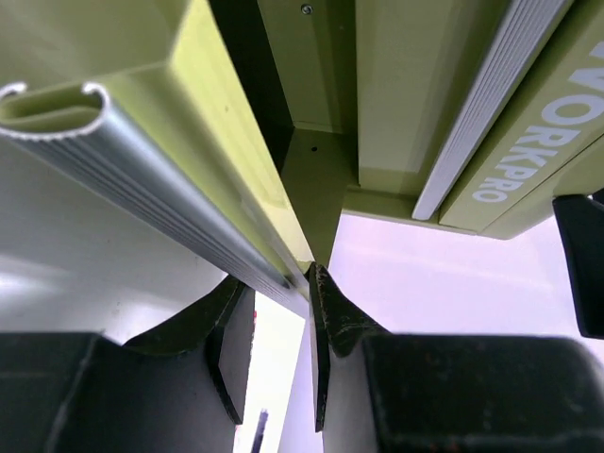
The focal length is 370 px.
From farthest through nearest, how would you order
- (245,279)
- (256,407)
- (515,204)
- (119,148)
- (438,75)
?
(256,407) → (515,204) → (438,75) → (245,279) → (119,148)

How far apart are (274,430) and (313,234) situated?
0.441 m

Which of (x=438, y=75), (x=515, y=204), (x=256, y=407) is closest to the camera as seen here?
(x=438, y=75)

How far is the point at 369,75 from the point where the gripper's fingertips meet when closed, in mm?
87

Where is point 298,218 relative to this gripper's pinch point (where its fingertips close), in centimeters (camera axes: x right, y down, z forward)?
(0.8, -2.5, 13.1)

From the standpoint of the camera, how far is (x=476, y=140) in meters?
0.151

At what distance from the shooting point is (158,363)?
0.208 ft

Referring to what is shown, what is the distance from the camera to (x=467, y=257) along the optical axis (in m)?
0.750

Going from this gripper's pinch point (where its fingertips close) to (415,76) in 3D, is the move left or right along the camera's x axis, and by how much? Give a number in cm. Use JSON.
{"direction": "right", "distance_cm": 5.2}

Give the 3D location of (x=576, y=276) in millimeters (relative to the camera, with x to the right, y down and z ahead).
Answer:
(150, 25, 195)

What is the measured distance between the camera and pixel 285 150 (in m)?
0.285

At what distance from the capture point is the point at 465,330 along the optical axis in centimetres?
71.5

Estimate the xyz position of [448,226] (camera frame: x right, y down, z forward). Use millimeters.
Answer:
(109, -3, 261)

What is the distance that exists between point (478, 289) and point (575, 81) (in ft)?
2.298

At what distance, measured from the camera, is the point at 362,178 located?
257mm

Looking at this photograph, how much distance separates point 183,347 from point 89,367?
0.035 m

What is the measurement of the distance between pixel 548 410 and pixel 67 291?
150 mm

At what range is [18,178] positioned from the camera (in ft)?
0.363

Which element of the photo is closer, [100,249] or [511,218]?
[100,249]

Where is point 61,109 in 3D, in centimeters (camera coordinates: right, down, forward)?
(-2.6, -1.4, 4.1)

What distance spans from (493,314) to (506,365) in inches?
31.04

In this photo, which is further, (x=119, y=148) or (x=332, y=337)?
(x=332, y=337)

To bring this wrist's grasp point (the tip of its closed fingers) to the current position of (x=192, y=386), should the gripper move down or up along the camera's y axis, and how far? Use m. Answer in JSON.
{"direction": "down", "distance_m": 0.019}

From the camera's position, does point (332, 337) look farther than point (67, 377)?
Yes

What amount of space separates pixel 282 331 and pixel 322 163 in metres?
0.310

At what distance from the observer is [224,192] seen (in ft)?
0.212

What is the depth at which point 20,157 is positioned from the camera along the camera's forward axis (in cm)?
11.0
